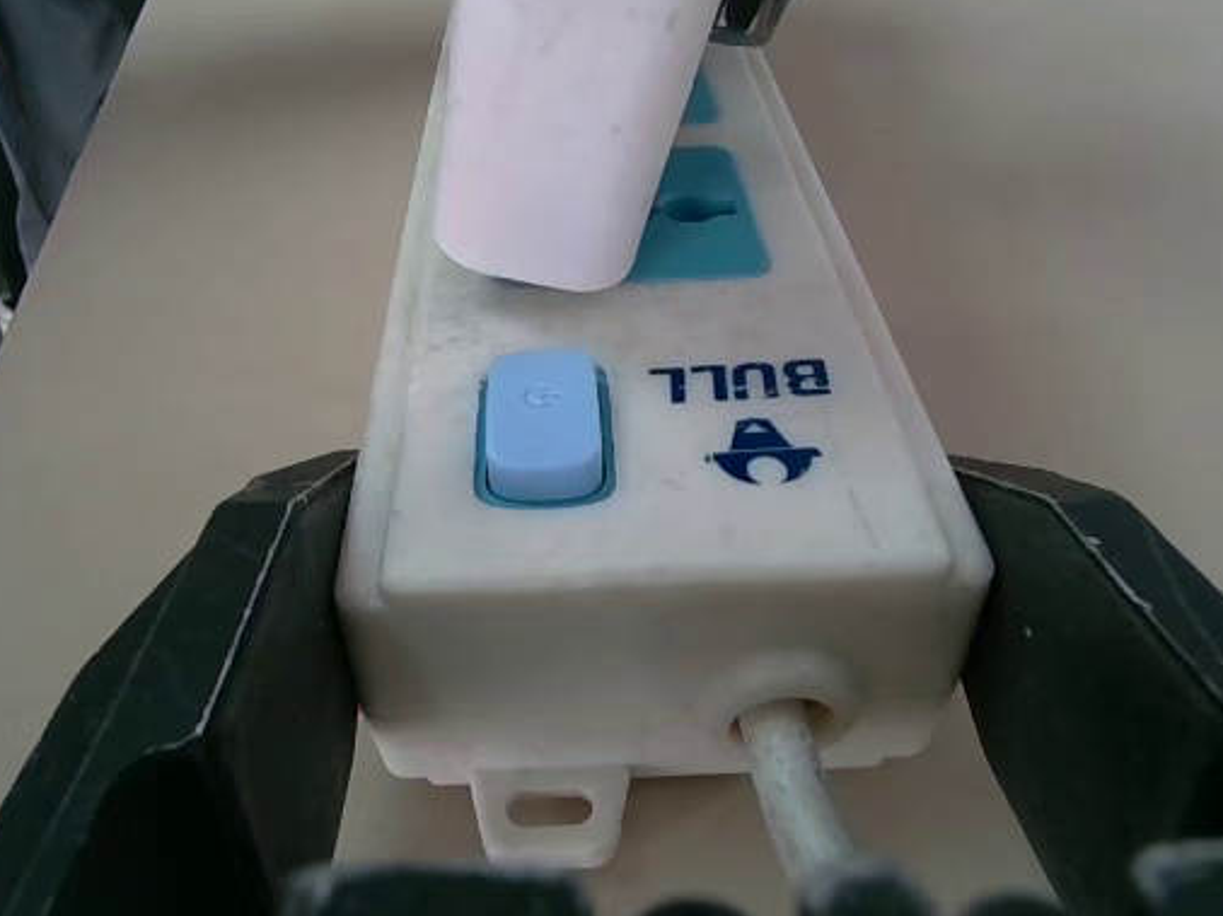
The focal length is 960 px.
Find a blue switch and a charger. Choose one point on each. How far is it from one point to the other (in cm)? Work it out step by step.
Blue switch: pixel (540, 426), depth ≈ 8.8 cm
Charger: pixel (583, 56), depth ≈ 8.7 cm
Offset across the image ≈ 3.4 cm
Depth offset = 8.8 - 8.7 = 0.1 cm
Distance = √(offset across the image² + depth offset²) = √(3.4² + 0.1²) = 3.4 cm
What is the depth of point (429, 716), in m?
0.09
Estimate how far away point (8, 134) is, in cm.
84.4
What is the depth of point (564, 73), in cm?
8.9
